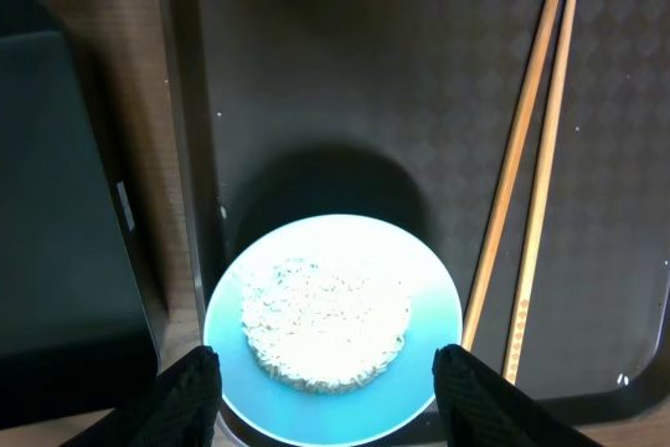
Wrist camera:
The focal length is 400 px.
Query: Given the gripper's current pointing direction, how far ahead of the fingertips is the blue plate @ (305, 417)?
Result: 3.0 inches ahead.
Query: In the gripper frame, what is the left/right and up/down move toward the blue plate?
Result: Adjust 0.4 inches to the left and 4.5 inches down.
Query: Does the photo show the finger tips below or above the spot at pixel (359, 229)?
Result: In the photo, the finger tips are below the spot at pixel (359, 229).
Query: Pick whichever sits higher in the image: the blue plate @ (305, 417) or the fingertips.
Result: In the image, the fingertips appear higher than the blue plate @ (305, 417).
